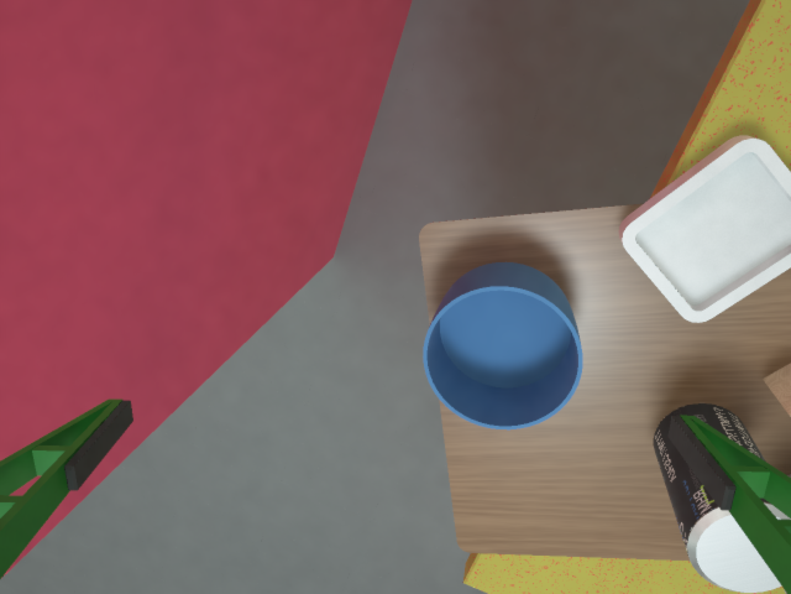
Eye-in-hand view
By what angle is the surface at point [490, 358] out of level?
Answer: 0°
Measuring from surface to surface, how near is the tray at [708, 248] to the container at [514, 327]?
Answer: 5.2cm
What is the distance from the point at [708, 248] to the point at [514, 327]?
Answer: 14.2cm
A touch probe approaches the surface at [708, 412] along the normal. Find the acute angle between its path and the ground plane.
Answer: 0°
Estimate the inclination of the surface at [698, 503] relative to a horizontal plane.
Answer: 90°
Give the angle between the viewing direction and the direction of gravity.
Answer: 23°
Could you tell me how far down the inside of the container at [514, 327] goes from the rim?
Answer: 5.4cm
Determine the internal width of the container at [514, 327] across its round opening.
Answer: 10.0cm
